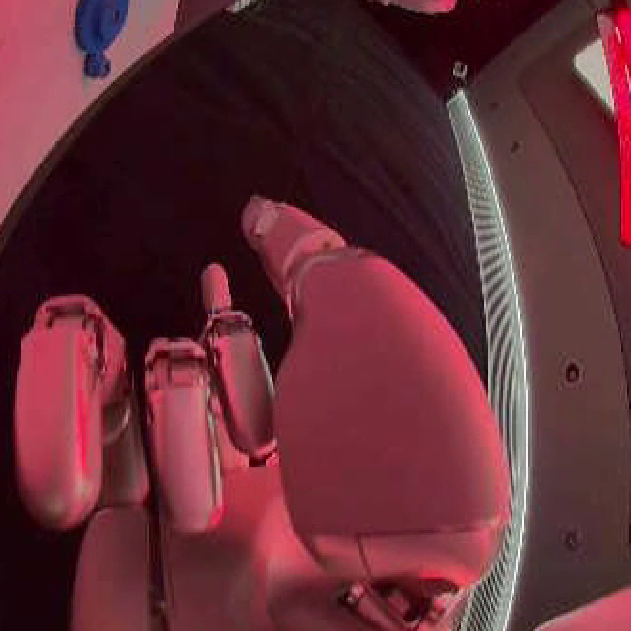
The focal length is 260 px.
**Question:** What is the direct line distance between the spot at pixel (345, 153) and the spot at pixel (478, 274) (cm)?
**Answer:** ~114.7 centimetres

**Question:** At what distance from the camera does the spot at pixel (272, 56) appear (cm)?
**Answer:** ~83.6 centimetres

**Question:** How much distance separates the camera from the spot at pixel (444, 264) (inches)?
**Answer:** ~48.8 inches

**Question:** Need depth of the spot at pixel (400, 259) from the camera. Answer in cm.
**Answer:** ~102.6 centimetres

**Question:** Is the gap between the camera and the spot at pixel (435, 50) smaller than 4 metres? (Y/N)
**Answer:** Y

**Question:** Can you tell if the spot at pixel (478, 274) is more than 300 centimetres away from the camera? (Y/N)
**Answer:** N

